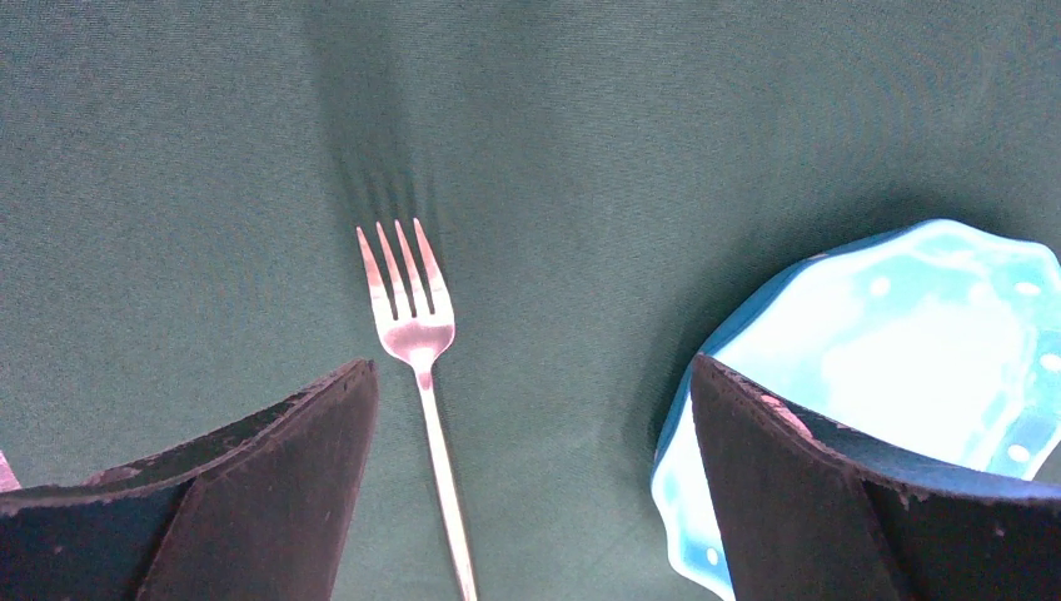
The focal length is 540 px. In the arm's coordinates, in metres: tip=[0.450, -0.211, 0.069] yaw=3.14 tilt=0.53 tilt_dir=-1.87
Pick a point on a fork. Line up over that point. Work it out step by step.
Fork: at (418, 331)
Going straight down, the gripper lands at: (509, 303)
Gap right in the picture ≈ -0.033 m
Gap up in the picture ≈ -0.008 m
Picture right, in the arm's axes = (cos(yaw), sin(yaw)) = (cos(3.14), sin(3.14)) = (-1.000, 0.002)
Picture up, in the arm's axes = (-sin(yaw), cos(yaw)) = (-0.002, -1.000)
Move = gap right × picture right + gap up × picture up = -0.033 × (-1.000, 0.002) + (-0.008) × (-0.002, -1.000) = (0.033, 0.008) m
New position = tip + move = (0.450, -0.211) + (0.033, 0.008) = (0.483, -0.203) m
Distance to move = √(0.033² + 0.008²) = 0.034 m
Lined up to begin with (within 0.02 m)? 0.034 ≥ 0.02, so no
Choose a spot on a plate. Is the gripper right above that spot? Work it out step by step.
Plate: at (926, 303)
Going straight down, the gripper lands at: (509, 303)
Gap right in the picture ≈ 0.171 m
Gap up in the picture ≈ -0.011 m
Picture right, in the arm's axes = (cos(yaw), sin(yaw)) = (cos(3.14), sin(3.14)) = (-1.000, 0.002)
Picture up, in the arm's axes = (-sin(yaw), cos(yaw)) = (-0.002, -1.000)
Move = gap right × picture right + gap up × picture up = 0.171 × (-1.000, 0.002) + (-0.011) × (-0.002, -1.000) = (-0.171, 0.011) m
New position = tip + move = (0.450, -0.211) + (-0.171, 0.011) = (0.279, -0.200) m
Distance to move = √((-0.171)² + 0.011²) = 0.171 m
Lined up (within 0.02 m)? 0.171 ≥ 0.02, so no
